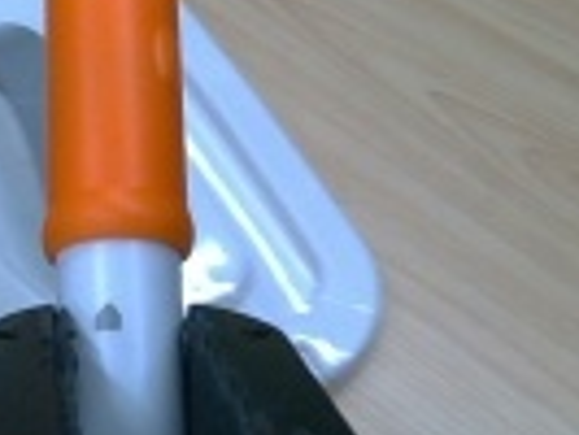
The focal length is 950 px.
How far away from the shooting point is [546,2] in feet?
1.357

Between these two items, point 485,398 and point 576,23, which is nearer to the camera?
point 485,398

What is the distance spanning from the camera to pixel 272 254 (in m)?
0.323

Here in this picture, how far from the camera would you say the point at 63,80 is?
0.122 m

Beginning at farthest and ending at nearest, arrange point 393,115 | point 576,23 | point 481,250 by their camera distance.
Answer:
point 576,23, point 393,115, point 481,250

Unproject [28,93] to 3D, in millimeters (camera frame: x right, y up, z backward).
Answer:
(-82, 40, -296)

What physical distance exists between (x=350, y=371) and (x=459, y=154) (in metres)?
0.098

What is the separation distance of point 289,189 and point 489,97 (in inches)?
3.60

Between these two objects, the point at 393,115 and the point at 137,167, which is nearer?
the point at 137,167

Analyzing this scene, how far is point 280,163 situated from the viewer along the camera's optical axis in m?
0.342

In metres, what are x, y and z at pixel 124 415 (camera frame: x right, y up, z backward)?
(-0.017, -0.020, -0.095)

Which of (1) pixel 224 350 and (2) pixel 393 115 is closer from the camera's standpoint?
(1) pixel 224 350

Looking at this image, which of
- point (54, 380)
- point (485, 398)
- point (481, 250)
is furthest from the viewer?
point (481, 250)

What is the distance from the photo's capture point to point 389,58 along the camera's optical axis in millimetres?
389

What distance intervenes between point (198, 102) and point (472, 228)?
4.13 inches

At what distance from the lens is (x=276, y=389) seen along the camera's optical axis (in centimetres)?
8.7

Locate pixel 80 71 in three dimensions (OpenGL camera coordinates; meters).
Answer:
(-0.026, 0.019, -0.120)

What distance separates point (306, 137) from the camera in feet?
1.194

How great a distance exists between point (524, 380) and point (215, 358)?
244 millimetres

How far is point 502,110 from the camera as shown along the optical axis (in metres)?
0.381

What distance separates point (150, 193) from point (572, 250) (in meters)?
0.262

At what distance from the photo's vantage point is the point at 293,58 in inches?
15.14

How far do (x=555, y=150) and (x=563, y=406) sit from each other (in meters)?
0.100
